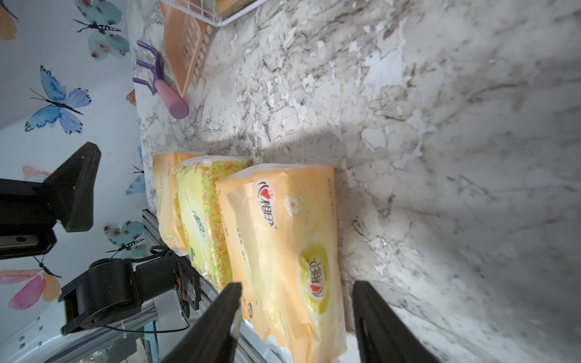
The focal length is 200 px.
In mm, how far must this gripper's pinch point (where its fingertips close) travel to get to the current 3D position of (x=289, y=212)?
37

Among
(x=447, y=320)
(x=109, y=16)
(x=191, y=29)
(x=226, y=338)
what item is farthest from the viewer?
(x=109, y=16)

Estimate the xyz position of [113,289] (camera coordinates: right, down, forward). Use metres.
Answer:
(-0.272, 0.155, 0.307)

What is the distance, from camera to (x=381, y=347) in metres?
0.071

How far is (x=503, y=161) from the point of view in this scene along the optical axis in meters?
0.089

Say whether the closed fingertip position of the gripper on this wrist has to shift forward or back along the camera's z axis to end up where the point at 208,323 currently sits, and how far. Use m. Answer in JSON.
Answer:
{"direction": "back", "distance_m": 0.023}

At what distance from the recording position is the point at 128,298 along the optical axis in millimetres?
315

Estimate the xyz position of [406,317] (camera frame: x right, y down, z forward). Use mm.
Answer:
(70, 78, 124)

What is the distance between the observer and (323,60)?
5.64 inches

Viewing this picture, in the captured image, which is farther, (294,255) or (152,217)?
(152,217)

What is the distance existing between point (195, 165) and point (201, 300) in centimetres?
26.3

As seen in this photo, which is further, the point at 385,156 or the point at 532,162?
the point at 385,156

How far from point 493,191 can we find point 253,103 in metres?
0.185

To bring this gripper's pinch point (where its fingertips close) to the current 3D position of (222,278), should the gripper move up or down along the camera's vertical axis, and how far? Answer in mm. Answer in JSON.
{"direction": "down", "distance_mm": 35}

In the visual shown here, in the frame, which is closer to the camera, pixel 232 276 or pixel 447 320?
pixel 447 320

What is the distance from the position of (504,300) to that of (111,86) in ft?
2.573

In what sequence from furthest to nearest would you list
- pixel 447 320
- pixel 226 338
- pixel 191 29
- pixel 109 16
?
pixel 109 16, pixel 191 29, pixel 447 320, pixel 226 338

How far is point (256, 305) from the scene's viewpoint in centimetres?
14.3

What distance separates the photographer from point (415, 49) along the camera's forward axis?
10.6cm

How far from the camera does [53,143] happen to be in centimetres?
47.7

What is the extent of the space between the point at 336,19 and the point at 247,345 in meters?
0.329

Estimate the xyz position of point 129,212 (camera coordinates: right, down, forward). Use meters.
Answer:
(-0.475, 0.087, 0.591)

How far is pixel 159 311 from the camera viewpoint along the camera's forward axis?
0.587 meters

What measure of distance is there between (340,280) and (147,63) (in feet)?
1.598

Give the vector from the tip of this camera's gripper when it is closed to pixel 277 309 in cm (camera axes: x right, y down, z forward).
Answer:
(-0.9, 2.3, 2.8)

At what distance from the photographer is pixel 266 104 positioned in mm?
188

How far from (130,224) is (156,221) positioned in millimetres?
157
